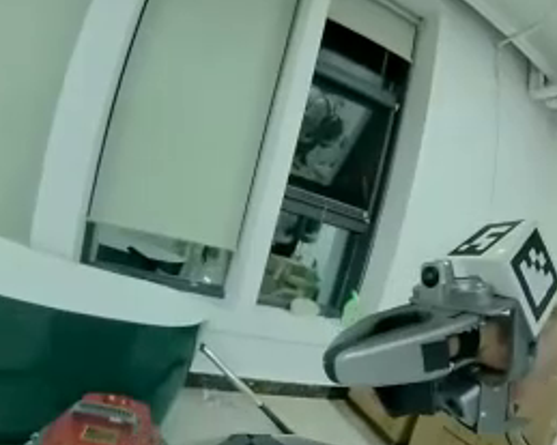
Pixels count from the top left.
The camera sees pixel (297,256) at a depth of 202.6cm.
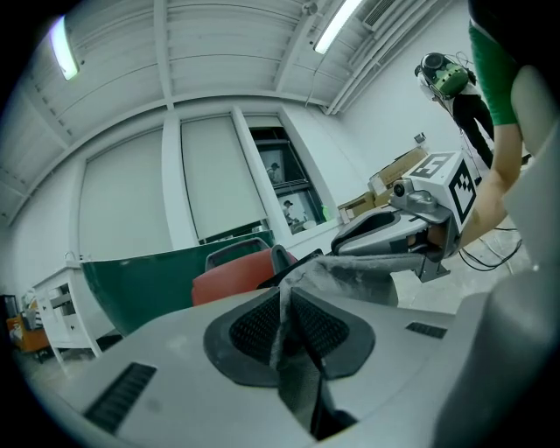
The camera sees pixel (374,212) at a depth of 16.3cm.
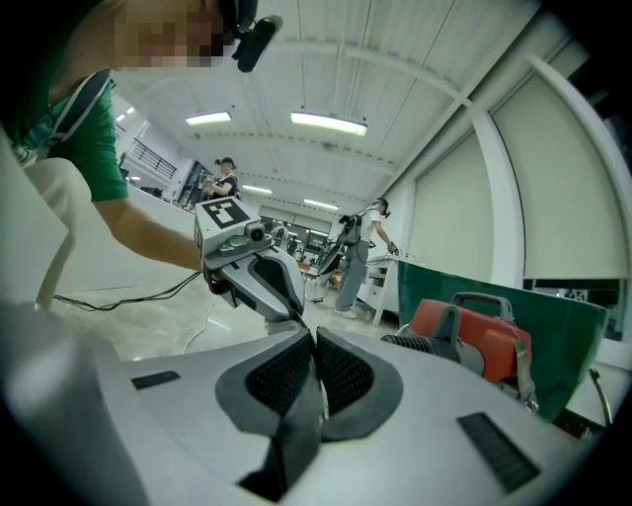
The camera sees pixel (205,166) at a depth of 431.1cm.
